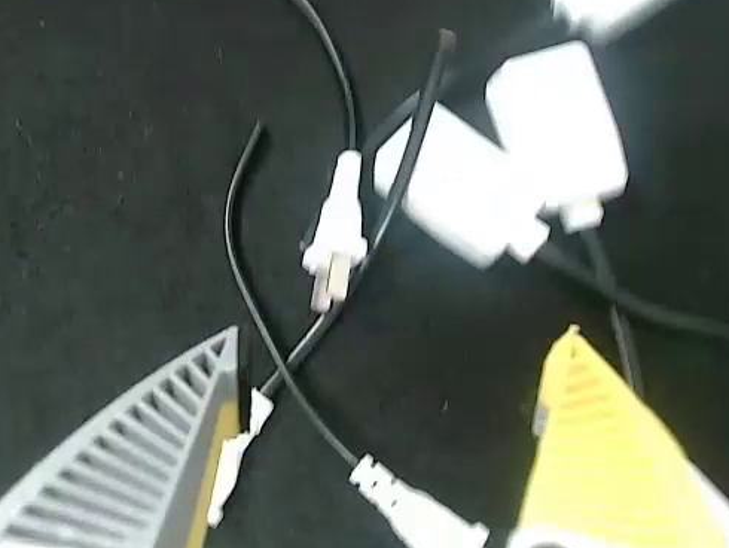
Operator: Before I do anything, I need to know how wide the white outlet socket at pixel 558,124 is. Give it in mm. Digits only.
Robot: 35
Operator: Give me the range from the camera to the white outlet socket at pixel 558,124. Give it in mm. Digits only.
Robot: 216
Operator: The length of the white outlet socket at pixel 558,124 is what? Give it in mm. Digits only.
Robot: 59
